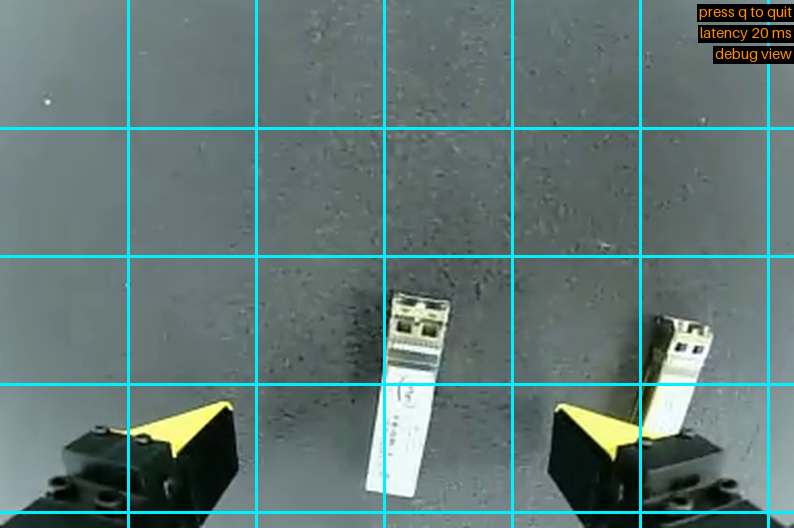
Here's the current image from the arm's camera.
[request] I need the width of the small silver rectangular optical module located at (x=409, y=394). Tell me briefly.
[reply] Just about 14 millimetres.
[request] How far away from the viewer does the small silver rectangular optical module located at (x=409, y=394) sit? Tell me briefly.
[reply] Approximately 108 millimetres.
